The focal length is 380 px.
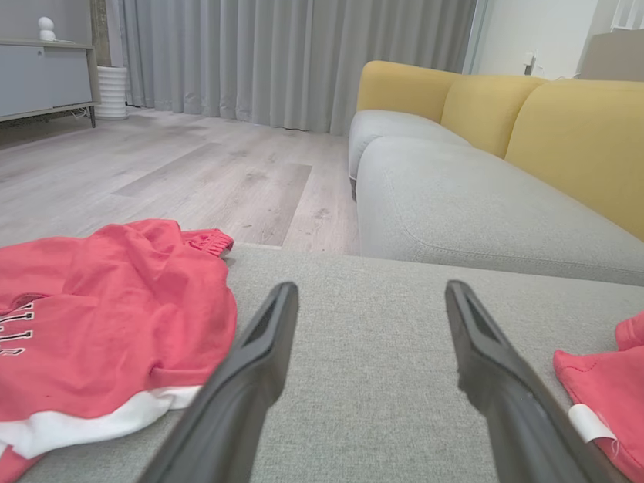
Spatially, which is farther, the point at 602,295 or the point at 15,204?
the point at 15,204

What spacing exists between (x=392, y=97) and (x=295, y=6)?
1.304m

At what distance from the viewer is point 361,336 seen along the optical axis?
29.3 cm

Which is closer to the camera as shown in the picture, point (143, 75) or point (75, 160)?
point (75, 160)

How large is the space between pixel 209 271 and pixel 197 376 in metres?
0.083

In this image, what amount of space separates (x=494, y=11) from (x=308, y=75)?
159.7 cm

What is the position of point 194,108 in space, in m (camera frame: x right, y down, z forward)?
(-1.147, -1.209, 3.656)

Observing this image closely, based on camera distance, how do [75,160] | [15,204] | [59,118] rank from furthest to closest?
[59,118]
[75,160]
[15,204]

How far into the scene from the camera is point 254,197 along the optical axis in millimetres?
1735

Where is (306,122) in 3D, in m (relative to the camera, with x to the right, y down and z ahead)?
(-0.136, -1.116, 3.651)

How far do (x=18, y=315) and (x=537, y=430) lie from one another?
0.300m

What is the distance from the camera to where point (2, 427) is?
0.202m

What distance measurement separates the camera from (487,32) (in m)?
2.814

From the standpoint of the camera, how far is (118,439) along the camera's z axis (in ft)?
0.677

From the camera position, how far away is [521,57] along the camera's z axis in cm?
219.2

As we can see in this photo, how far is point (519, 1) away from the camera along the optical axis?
2.322m

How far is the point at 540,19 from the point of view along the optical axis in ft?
6.624

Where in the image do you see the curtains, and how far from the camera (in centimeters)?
(291, 38), 334.5 centimeters
